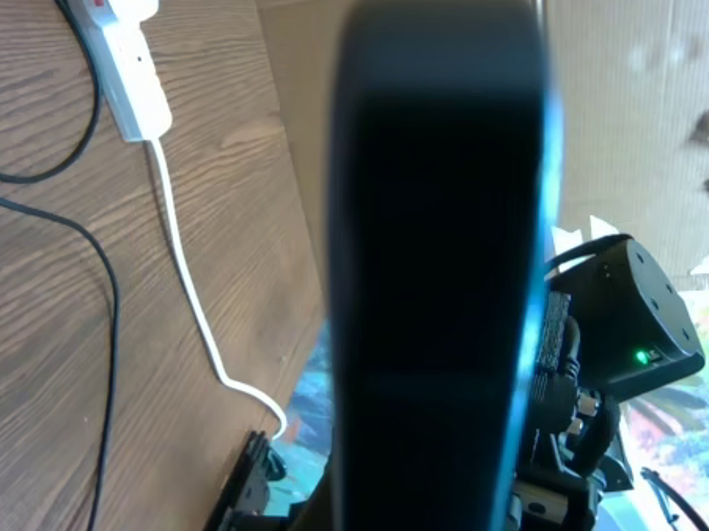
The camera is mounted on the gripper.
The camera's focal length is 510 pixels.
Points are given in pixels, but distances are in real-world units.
what is distance between the point at x=184, y=234 and the point at x=275, y=36
Roughly is fine. 45 cm
How far away from the viewer does the point at x=65, y=203 sit? Roughly is fine. 43 cm
Find the distance between the point at x=275, y=36 and the camera. Roughly is fine. 87 cm
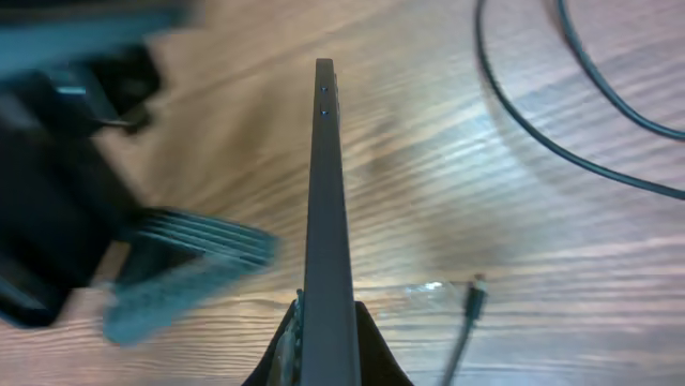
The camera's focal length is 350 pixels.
what is distance between the point at x=603, y=128 and the point at x=559, y=103
Roughly is fine. 3 cm
How far away from the viewer does the point at x=23, y=92 sit? Roughly is fine. 13 cm
Find the distance between the point at x=559, y=103 and the camera. Roughly is fine. 24 cm
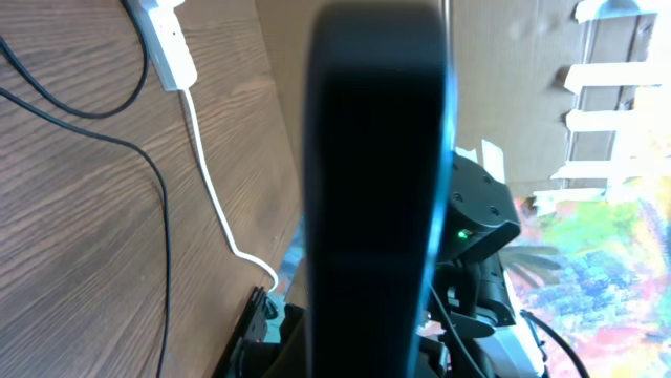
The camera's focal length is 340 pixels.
what is distance between the point at x=513, y=19 and the point at x=609, y=83
Roughly is fine. 29 cm
How far away from the viewer does the point at x=451, y=202 sit? Roughly is fine. 21 cm
Find the distance between the point at x=570, y=217 and the camera. Roughly is fine. 100 cm
